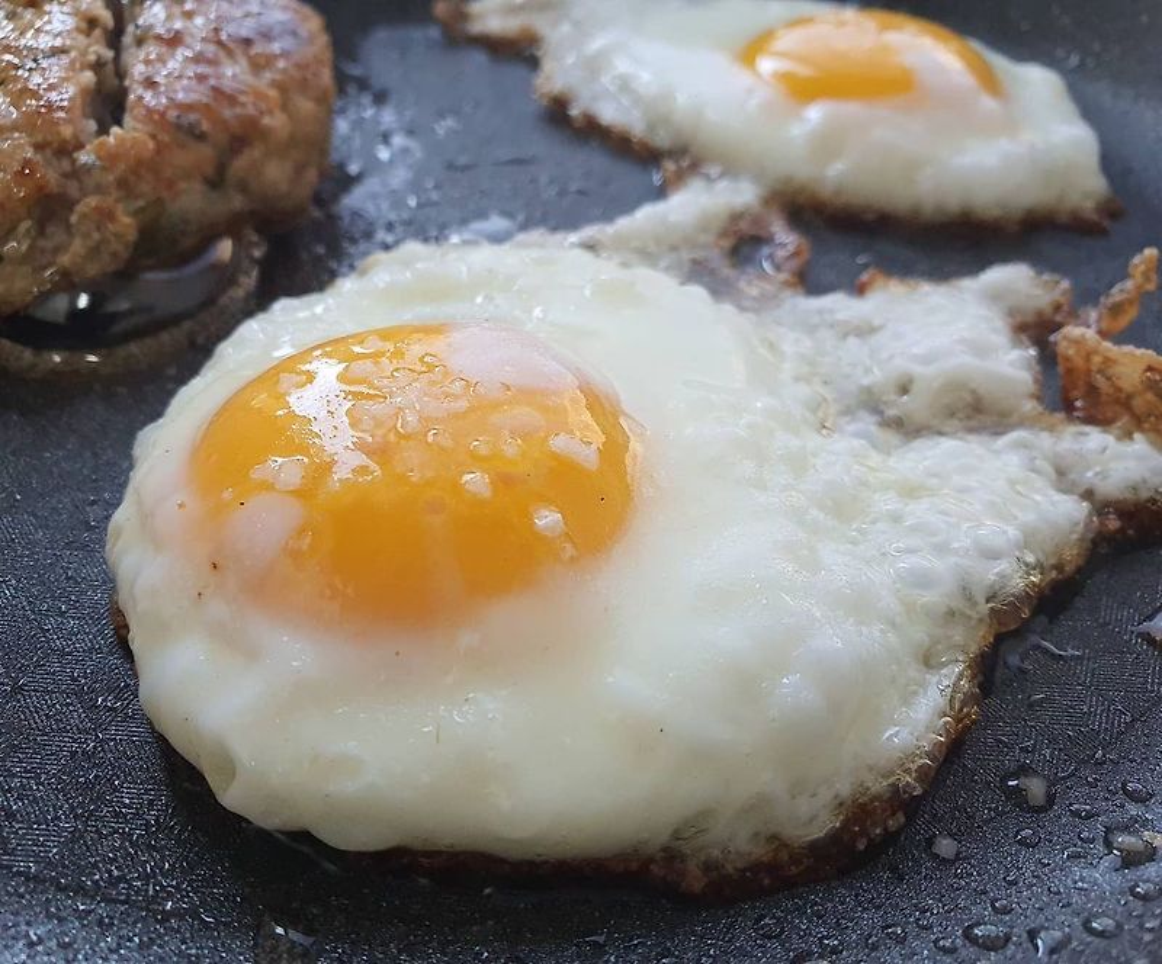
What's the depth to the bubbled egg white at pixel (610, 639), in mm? 166 mm.
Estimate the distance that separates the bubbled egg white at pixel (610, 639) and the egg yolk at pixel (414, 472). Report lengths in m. 0.024 m.
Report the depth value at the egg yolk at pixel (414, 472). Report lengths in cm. 16.8 cm.
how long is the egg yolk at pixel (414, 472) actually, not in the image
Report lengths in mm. 41 mm.
